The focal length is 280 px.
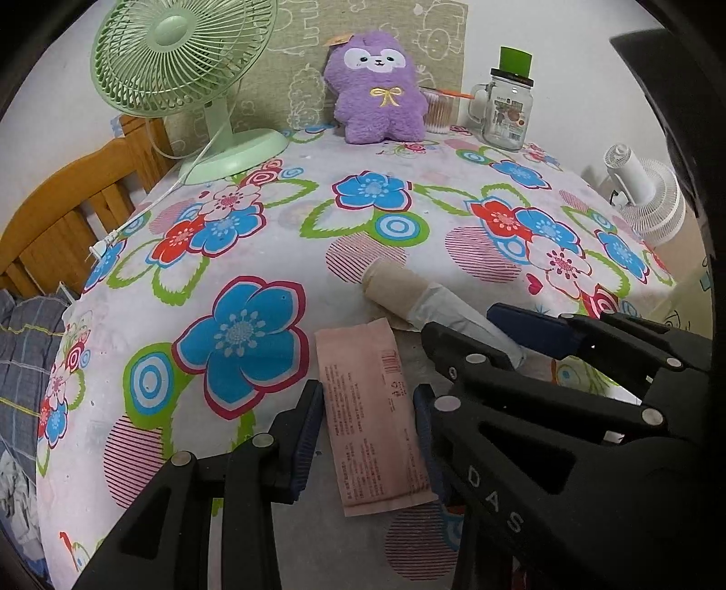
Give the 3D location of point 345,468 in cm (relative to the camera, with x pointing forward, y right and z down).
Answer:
(10.1, -0.8, 6.1)

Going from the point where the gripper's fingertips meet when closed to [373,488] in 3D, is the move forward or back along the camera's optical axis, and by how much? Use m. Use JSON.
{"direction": "back", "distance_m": 0.034}

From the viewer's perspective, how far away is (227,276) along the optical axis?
0.177 metres

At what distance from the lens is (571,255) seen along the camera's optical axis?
0.637 ft

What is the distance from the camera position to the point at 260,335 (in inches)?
5.85

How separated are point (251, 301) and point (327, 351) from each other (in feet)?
0.222

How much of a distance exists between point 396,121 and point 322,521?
1.381 feet

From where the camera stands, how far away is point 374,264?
0.522 ft

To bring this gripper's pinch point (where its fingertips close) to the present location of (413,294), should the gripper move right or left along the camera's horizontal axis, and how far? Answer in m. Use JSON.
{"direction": "right", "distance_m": 0.025}

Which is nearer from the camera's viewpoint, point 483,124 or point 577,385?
point 577,385

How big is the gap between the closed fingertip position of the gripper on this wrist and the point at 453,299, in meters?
0.063

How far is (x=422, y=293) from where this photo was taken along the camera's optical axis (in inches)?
5.64

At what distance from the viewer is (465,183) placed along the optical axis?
26.2 centimetres

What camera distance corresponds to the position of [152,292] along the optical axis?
6.74 inches

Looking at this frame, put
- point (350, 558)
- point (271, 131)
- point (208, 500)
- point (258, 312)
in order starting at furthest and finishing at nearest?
point (271, 131), point (258, 312), point (350, 558), point (208, 500)

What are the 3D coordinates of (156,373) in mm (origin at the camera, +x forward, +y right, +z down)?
(131, -126, 34)

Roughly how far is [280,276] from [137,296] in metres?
0.129

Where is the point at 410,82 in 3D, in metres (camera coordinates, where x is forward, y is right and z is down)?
(0.293, 0.064, -0.337)

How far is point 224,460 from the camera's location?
0.226 ft

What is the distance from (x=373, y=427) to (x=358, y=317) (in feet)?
0.214

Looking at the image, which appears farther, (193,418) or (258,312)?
(258,312)

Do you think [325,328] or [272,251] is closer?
[325,328]

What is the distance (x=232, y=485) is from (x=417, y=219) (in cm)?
21.3

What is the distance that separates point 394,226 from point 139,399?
21.5 centimetres

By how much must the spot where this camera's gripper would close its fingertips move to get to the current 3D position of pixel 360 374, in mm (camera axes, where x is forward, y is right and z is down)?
(-7, -2, -9)

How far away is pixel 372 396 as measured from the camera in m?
0.117

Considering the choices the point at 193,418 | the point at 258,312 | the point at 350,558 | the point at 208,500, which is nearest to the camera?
the point at 208,500
